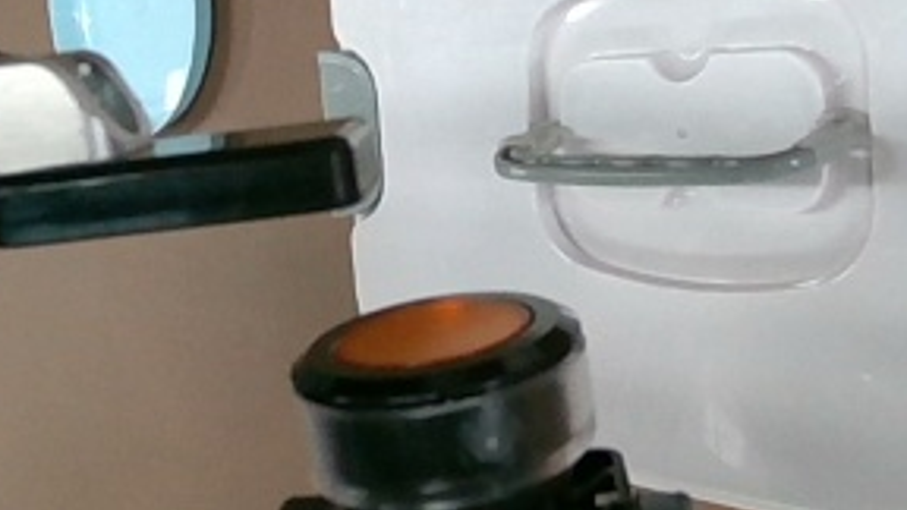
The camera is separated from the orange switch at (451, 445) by 131 millimeters.
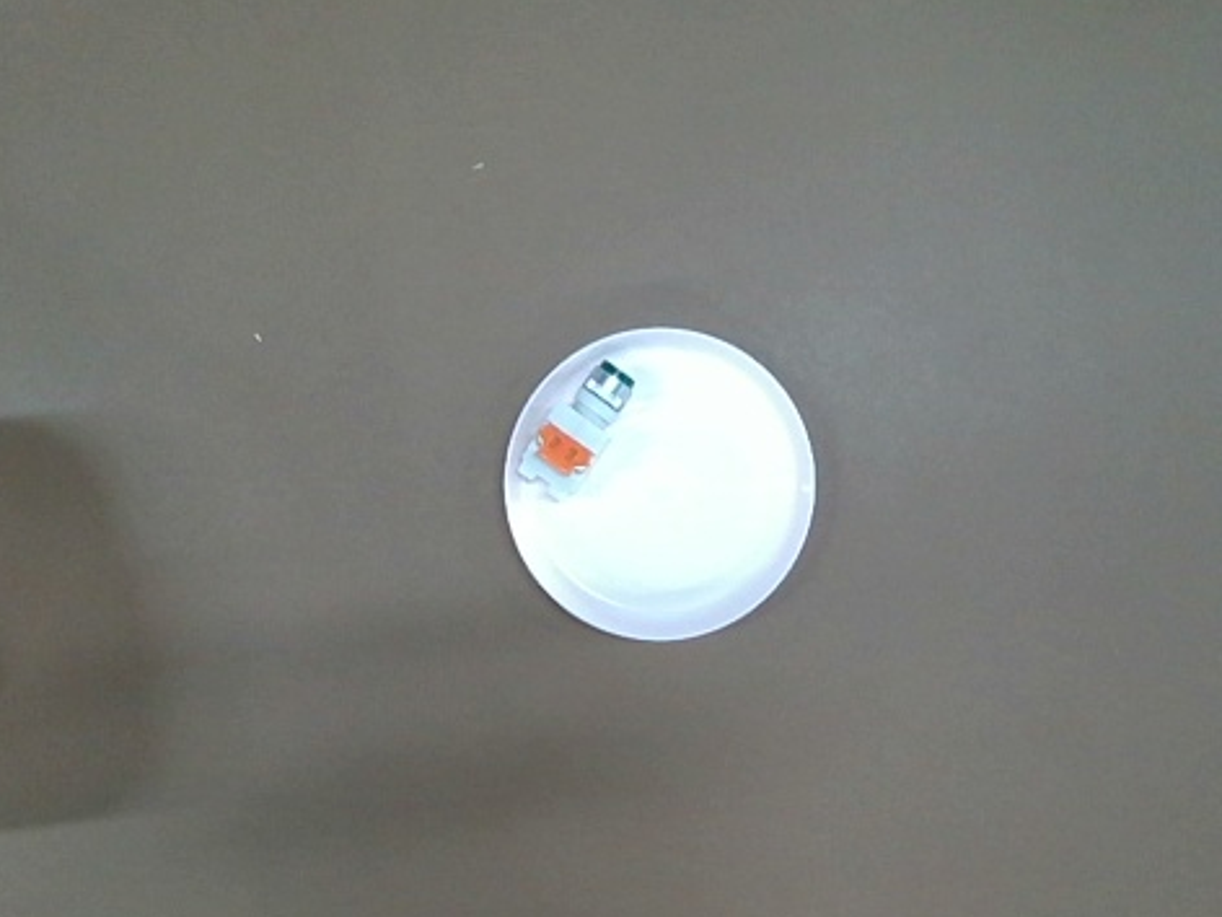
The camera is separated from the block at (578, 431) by 580 millimeters.
